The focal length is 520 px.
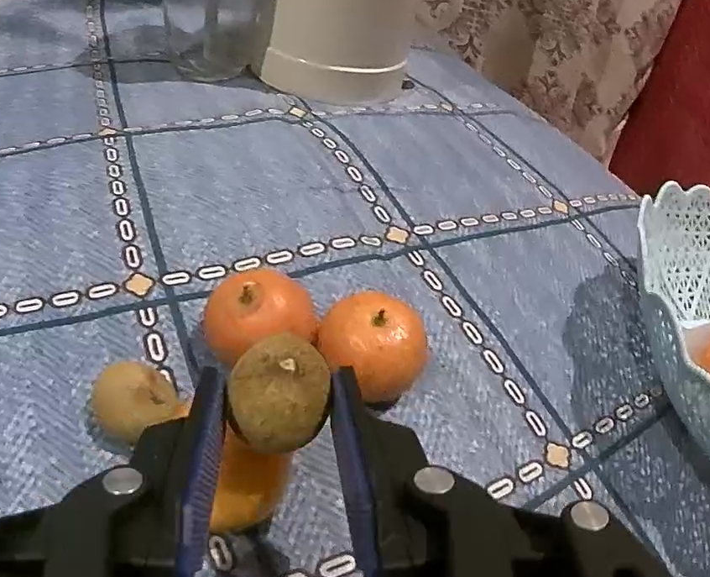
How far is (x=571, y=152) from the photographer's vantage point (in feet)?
1.269

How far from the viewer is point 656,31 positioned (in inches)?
32.80

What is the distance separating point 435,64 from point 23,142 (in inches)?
14.78

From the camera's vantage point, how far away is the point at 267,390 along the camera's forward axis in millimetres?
111

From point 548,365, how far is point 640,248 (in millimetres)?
65

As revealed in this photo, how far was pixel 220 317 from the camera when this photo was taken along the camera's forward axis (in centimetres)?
17.0

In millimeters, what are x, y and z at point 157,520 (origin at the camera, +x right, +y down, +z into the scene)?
(-30, 37, 71)

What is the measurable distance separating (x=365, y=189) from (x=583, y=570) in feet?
0.775

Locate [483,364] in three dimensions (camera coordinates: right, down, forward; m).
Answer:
(0.054, 0.032, 0.210)

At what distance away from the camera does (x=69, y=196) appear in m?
0.223

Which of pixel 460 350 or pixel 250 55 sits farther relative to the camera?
pixel 250 55

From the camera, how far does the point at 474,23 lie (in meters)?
0.580

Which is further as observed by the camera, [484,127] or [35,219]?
[484,127]

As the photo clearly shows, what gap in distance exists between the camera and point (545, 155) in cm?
36.0

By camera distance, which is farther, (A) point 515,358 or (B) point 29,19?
(B) point 29,19

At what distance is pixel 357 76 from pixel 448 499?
33.5 centimetres

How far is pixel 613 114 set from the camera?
2.910ft

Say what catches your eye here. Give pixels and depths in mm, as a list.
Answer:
- tablecloth [15,217]: 205 mm
